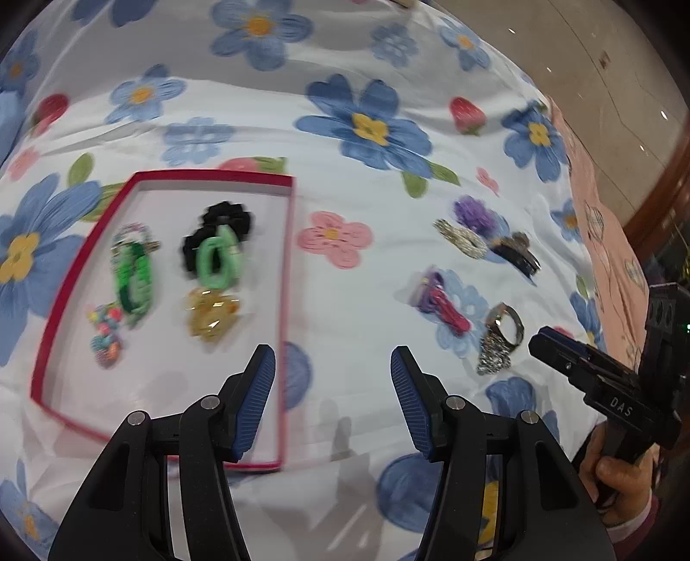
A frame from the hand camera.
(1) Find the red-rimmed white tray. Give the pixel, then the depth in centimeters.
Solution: (283,276), 23.7 cm
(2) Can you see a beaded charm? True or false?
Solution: True.
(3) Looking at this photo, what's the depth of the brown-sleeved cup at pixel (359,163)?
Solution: I don't see any brown-sleeved cup in this image.
